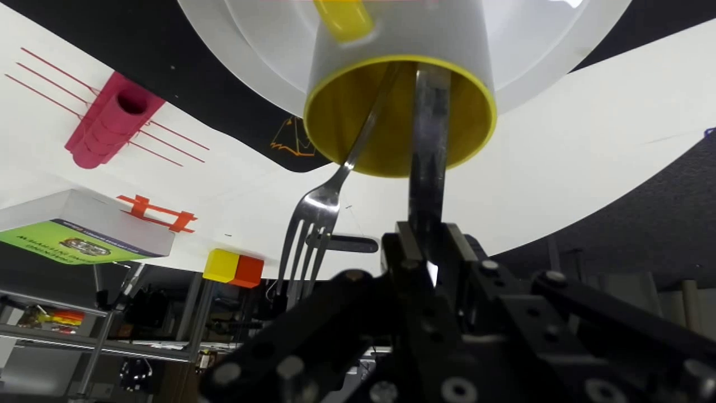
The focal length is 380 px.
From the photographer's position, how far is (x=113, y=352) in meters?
1.681

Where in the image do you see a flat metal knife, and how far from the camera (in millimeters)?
[429, 129], 156 millimeters

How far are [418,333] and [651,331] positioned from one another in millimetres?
61

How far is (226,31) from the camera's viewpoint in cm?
23.5

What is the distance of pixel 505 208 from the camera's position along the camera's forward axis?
46.3 centimetres

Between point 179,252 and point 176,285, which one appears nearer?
point 179,252

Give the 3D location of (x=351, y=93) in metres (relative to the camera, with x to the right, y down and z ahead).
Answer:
(-0.001, -0.058, 0.206)

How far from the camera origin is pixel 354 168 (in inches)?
7.98

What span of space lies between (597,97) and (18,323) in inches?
108.93

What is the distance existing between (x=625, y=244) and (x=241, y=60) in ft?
8.556

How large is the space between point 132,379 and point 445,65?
3491 millimetres

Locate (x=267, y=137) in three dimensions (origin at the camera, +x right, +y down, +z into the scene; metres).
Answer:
(-0.083, -0.062, 0.378)

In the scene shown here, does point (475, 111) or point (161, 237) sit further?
point (161, 237)

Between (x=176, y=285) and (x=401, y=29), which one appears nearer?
(x=401, y=29)

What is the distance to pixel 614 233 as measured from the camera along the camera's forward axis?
6.980 ft

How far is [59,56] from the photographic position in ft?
1.014

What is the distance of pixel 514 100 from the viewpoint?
0.870 feet

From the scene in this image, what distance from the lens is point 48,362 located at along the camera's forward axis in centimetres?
330.9

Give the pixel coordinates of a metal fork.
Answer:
(321, 204)
